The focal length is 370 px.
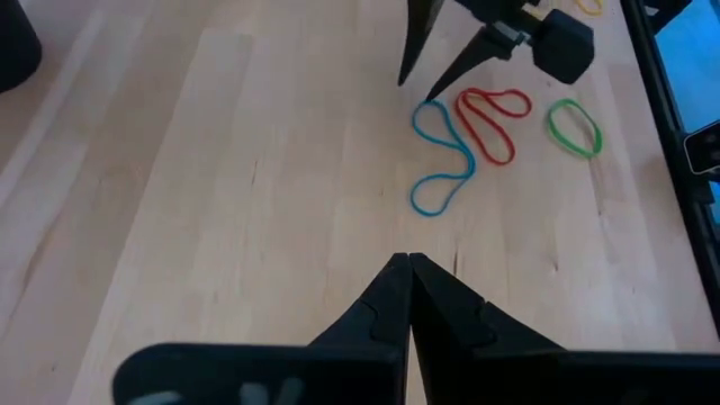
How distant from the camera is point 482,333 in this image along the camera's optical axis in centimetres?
6.1

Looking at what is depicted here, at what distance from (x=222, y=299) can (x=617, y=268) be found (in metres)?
0.32

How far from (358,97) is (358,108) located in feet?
0.04

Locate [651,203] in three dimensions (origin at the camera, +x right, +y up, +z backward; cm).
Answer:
(27.5, 0.3, -34.2)

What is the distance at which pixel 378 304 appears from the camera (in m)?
0.07

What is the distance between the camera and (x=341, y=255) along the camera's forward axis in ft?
0.89

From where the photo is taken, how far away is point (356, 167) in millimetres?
303

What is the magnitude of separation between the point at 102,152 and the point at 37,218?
0.201 feet

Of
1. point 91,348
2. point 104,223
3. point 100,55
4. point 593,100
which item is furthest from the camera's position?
point 593,100

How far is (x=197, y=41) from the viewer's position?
325 mm

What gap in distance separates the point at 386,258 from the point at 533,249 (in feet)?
0.41

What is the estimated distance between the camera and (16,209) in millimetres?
245

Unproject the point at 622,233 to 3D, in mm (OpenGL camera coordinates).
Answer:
(233, -24, -323)

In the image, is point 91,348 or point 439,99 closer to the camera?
point 91,348

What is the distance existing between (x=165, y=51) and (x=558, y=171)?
14.54 inches

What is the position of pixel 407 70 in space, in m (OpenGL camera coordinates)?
(0.038, 0.115, -0.307)

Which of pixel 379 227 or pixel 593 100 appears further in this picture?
pixel 593 100

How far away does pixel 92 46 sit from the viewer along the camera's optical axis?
0.30 m

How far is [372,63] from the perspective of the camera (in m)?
0.35

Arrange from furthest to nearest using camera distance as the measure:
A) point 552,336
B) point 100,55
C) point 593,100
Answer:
point 593,100, point 100,55, point 552,336

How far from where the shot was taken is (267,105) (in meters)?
0.31

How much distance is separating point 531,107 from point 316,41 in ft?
0.73

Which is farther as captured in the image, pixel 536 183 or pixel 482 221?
pixel 536 183
